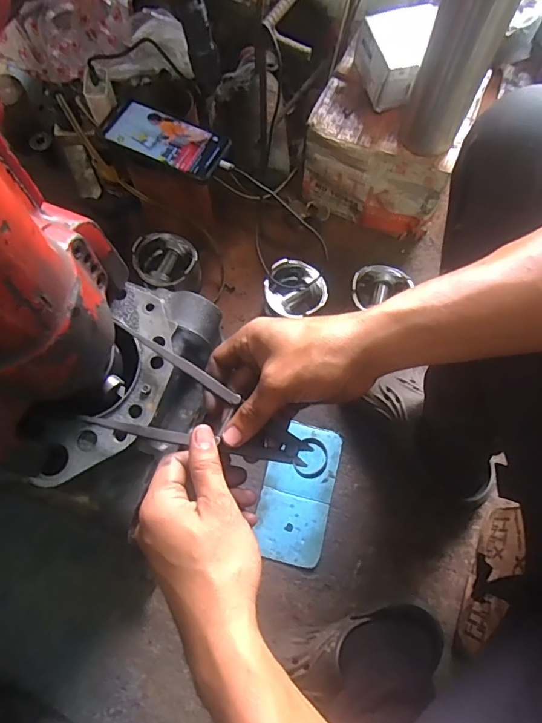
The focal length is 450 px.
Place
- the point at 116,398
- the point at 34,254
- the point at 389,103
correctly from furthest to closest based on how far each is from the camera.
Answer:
1. the point at 389,103
2. the point at 116,398
3. the point at 34,254

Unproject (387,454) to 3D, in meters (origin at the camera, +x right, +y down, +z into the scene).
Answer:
(0.172, 0.137, 0.665)

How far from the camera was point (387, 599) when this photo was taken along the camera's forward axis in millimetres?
604

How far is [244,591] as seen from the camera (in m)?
0.26

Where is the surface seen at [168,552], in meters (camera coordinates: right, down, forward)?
(-0.060, 0.112, 0.266)

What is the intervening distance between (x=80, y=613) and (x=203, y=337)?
17.37 inches

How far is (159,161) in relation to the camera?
0.57 m

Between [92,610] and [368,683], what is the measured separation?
362mm

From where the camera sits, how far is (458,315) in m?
0.30

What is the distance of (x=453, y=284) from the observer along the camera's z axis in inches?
11.94

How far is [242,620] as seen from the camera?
24.9 centimetres

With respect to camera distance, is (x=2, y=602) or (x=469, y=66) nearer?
(x=469, y=66)

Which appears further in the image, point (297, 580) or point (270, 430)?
point (297, 580)

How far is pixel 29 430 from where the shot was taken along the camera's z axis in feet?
1.17

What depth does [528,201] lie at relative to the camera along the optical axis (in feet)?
1.16

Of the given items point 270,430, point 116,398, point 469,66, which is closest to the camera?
point 270,430

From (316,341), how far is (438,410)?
293 mm

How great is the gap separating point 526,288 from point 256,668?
0.895 ft

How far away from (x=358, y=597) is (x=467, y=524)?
18.6 centimetres

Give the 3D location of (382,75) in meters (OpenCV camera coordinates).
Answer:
(0.153, -0.391, 0.618)

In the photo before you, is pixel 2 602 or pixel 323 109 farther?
pixel 323 109

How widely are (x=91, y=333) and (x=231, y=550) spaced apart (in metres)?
0.16

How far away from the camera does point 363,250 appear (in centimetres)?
79.4
